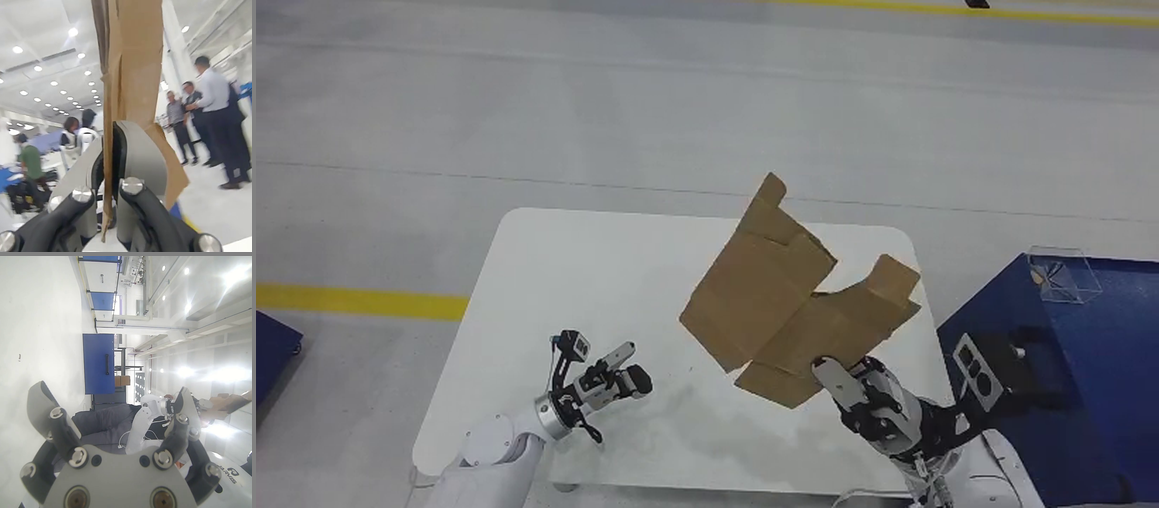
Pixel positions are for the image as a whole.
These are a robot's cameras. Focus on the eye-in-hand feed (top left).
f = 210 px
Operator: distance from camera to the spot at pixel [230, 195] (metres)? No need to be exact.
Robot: 2.76 m.
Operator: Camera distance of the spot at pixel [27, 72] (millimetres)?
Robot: 5875 mm.
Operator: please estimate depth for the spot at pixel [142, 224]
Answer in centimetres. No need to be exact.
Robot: 8 cm.
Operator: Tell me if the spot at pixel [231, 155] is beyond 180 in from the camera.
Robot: No.
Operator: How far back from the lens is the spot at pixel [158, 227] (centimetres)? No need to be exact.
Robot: 7 cm.
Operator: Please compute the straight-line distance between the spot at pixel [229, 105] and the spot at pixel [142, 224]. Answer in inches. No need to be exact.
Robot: 132 in.
